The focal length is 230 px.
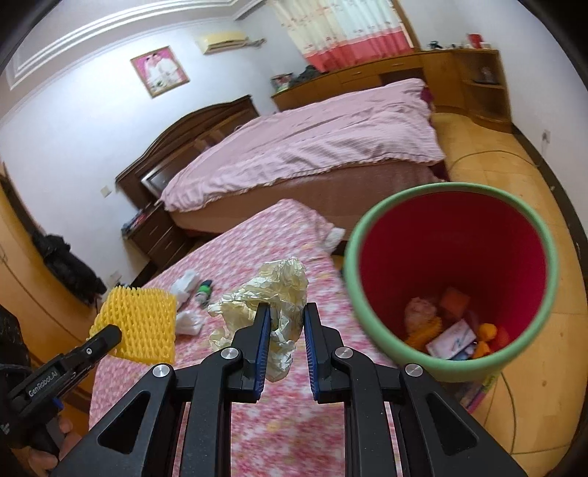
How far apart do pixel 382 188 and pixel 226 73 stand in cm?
297.8

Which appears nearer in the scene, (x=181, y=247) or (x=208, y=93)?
(x=181, y=247)

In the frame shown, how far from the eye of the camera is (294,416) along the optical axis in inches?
6.21

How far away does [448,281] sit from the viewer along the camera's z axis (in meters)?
0.33

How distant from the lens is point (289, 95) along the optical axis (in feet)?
9.20

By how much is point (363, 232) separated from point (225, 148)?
1976 millimetres

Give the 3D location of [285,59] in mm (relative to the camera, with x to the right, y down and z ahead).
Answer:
(-48, -2985, 2593)

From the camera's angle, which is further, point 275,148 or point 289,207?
point 275,148

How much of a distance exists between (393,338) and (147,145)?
248.7cm

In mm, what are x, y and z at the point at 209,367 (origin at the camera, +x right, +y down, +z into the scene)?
(-28, 41, 68)

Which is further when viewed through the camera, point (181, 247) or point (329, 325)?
point (181, 247)

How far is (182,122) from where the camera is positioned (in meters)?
1.99

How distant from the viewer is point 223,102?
7.762 feet

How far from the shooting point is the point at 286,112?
218.4 cm

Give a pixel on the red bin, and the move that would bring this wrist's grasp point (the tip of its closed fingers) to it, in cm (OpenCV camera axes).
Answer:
[371, 323], offset (7.0, 2.6, 5.0)

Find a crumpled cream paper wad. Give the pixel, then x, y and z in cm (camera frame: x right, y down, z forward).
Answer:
[272,294], at (-0.8, 2.2, 11.7)

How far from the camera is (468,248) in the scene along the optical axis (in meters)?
0.27

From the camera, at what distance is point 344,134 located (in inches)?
30.02

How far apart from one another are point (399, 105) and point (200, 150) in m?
2.02
